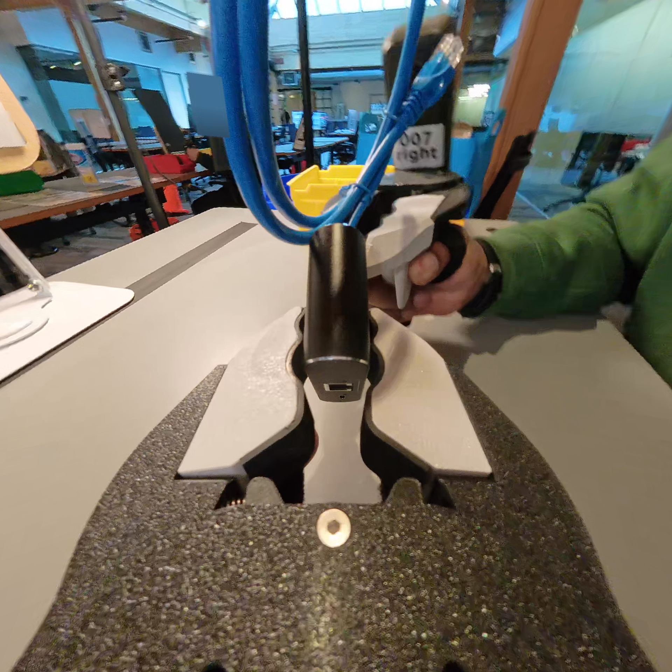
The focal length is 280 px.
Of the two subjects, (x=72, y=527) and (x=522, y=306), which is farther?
(x=522, y=306)

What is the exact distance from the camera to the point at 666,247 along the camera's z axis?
24.9cm

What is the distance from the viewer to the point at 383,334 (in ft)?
0.355

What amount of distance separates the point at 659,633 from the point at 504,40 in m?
7.345

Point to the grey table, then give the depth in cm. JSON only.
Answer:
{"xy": [145, 363], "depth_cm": 27.3}

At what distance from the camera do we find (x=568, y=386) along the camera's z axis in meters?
0.242

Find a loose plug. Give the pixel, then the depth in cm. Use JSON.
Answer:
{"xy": [441, 58], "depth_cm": 12.4}

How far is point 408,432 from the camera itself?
71mm

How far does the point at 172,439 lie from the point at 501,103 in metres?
1.969

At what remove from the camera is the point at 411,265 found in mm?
166

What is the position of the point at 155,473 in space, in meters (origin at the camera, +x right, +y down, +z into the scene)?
(-0.040, 0.030, 0.062)

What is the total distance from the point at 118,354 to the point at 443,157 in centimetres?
34.7

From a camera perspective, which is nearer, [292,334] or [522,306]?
[292,334]

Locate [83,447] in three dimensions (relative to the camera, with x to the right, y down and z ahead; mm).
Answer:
(-183, 80, 204)

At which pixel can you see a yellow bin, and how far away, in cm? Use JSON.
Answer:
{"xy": [327, 185], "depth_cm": 45.6}

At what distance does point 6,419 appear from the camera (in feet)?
0.734

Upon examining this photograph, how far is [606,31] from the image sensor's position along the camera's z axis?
112.25 inches

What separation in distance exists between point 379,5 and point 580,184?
4.693 metres

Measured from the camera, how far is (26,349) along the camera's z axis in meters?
0.286

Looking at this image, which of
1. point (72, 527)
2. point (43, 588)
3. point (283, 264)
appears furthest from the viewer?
point (283, 264)

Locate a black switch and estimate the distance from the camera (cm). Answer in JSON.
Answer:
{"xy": [336, 301], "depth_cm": 9.0}
